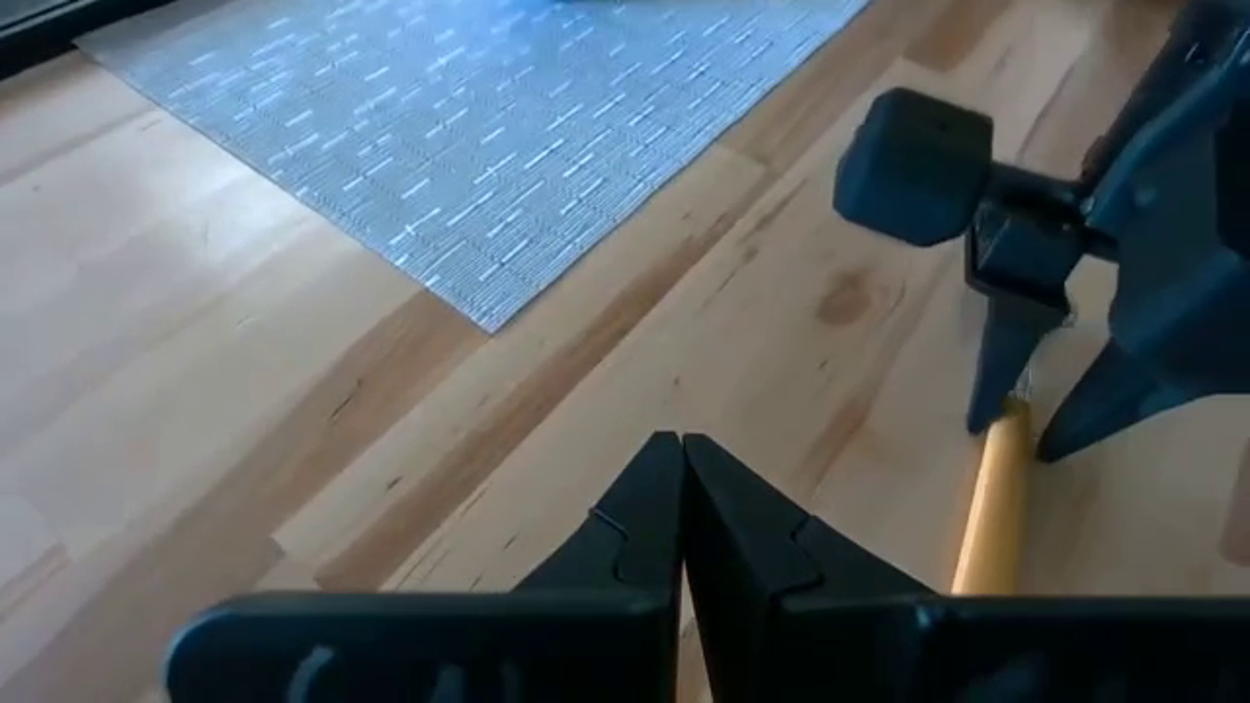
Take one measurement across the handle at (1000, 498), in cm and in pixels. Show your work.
Real size ~ 1.8 cm
Endpoints: (974, 493), (1025, 504)
Size in the image = sqrt((1025 - 974)**2 + (504 - 493)**2) = 52 px
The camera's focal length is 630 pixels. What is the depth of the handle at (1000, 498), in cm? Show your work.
Depth = focal length * real size / size in the image = 630 * 1.8 / 52 = 21.8 cm
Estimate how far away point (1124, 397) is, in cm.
20.6
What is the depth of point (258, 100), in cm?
36.5
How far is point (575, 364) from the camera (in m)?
0.27
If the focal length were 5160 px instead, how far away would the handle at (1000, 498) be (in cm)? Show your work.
Depth = focal length * real size / size in the image = 5160 * 1.8 / 52 = 178.6 cm
